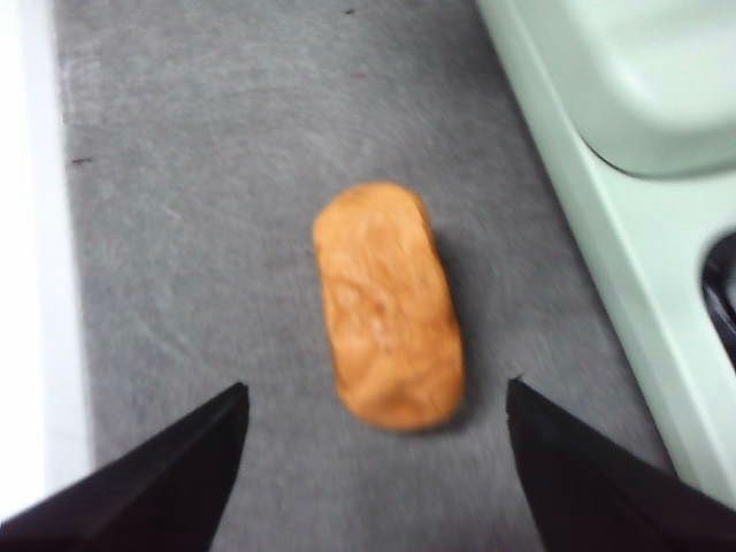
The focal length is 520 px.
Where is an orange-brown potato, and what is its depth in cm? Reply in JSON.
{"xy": [389, 313], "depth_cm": 18.2}
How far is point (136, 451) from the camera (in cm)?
8.9
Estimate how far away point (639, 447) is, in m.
0.214
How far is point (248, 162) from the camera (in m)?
0.251
